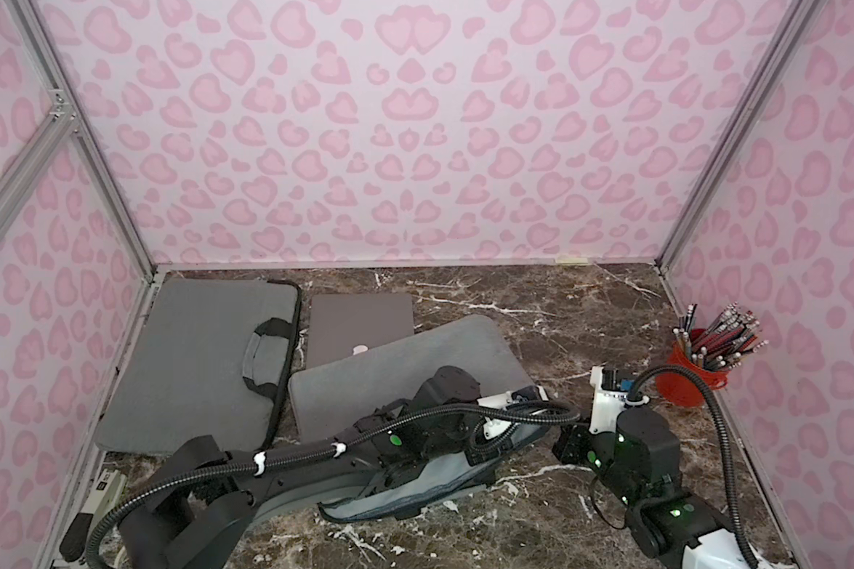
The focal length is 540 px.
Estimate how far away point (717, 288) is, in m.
1.112
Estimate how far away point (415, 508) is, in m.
0.838
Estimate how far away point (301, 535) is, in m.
0.860
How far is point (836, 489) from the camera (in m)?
0.831
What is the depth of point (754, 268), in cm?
100.9
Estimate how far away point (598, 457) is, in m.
0.716
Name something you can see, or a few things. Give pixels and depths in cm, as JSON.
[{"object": "pens bundle in cup", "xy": [716, 344], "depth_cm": 92.2}]
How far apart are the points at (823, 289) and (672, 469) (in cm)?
48.2
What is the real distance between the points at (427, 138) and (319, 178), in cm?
23.2
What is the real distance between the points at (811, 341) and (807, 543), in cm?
33.0
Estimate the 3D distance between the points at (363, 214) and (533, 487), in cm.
63.6
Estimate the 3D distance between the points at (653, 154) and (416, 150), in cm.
46.6
